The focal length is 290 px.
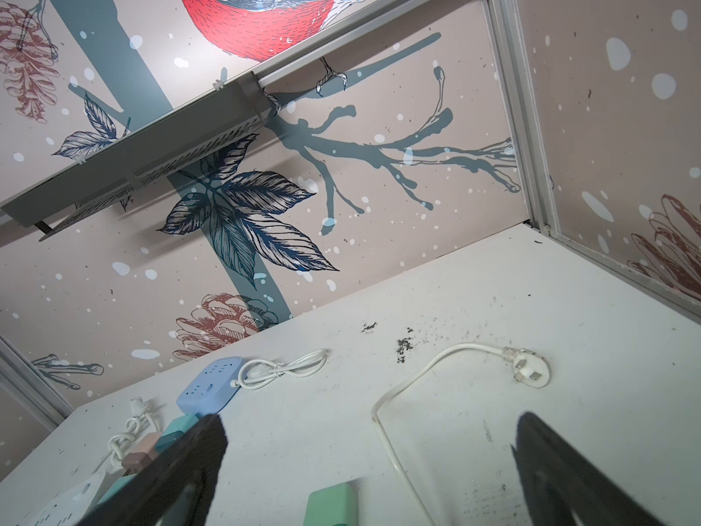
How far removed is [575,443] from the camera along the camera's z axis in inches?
8.96

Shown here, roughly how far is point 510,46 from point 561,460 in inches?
23.10

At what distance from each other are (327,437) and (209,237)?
470 millimetres

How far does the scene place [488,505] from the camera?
22.3cm

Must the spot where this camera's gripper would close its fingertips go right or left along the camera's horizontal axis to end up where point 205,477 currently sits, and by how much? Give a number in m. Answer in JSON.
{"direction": "left", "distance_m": 0.046}

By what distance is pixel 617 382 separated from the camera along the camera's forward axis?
248 mm

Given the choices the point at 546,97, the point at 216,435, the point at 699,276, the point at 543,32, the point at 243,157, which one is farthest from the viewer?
the point at 243,157

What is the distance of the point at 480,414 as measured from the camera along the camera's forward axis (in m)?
0.28

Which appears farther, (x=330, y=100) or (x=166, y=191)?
(x=166, y=191)

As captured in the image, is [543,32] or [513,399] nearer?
[513,399]

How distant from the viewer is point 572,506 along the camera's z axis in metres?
0.07

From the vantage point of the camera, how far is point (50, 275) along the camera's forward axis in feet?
2.24

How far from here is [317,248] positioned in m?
0.65

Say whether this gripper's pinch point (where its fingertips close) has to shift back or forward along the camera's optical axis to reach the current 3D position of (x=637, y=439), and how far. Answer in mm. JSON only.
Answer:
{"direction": "forward", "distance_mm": 116}

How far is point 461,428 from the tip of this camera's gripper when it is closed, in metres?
0.24

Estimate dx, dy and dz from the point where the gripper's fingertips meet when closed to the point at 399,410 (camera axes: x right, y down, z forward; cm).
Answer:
(5.1, 10.6, 23.8)

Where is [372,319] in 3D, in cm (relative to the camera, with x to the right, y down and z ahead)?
(4.0, 9.2, 51.5)

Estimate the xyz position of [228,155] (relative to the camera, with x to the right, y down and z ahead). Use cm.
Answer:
(-23.7, -19.7, 59.0)

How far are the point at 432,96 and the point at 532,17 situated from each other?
6.85 inches

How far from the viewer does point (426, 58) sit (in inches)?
20.00

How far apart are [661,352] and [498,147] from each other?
1.364ft

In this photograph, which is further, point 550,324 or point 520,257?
point 520,257

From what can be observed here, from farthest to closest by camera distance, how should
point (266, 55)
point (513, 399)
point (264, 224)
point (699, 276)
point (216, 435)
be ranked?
point (264, 224) > point (266, 55) > point (699, 276) > point (513, 399) > point (216, 435)

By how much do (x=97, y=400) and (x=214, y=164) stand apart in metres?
0.62

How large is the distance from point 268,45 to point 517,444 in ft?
2.05

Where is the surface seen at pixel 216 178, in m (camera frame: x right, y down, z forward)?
(-0.266, -0.159, 0.607)

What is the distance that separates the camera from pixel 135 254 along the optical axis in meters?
0.67
